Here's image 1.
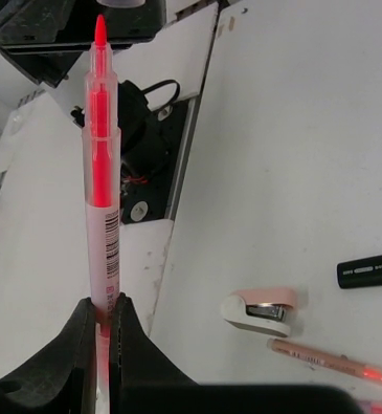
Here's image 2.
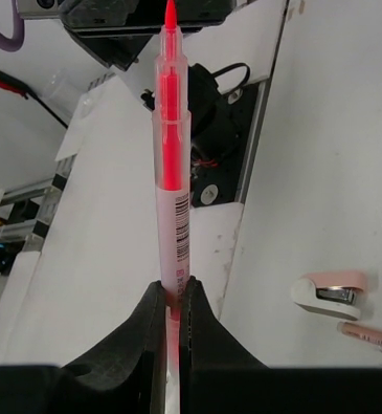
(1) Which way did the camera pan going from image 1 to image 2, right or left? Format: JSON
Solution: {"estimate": "left"}
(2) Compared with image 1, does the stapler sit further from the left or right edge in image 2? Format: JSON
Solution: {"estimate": "left"}
